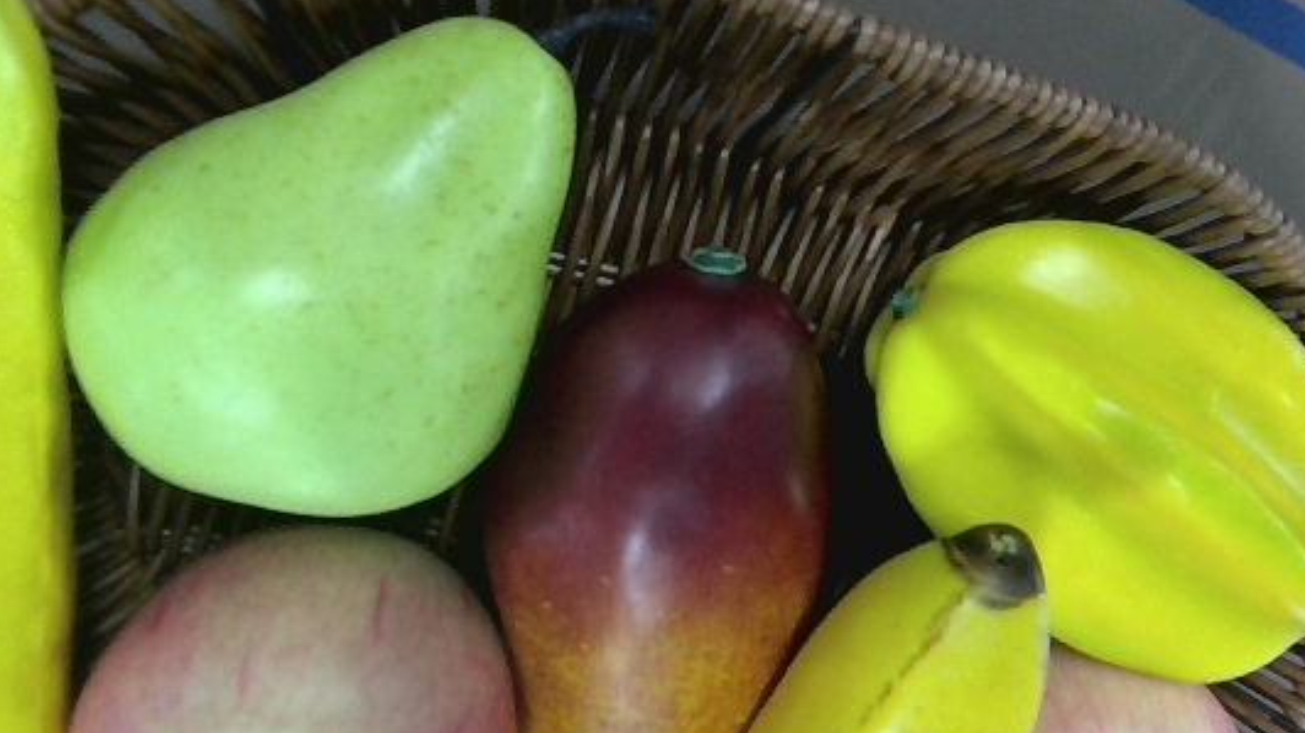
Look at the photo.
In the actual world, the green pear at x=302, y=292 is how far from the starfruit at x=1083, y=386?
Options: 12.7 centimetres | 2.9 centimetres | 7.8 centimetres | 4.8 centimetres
12.7 centimetres
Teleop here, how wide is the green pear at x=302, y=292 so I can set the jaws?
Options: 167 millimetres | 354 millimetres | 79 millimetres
79 millimetres
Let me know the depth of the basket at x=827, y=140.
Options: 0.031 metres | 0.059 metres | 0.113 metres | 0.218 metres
0.218 metres
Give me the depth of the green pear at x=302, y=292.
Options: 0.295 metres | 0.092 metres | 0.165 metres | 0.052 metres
0.165 metres
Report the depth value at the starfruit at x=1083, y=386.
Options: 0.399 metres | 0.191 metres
0.191 metres
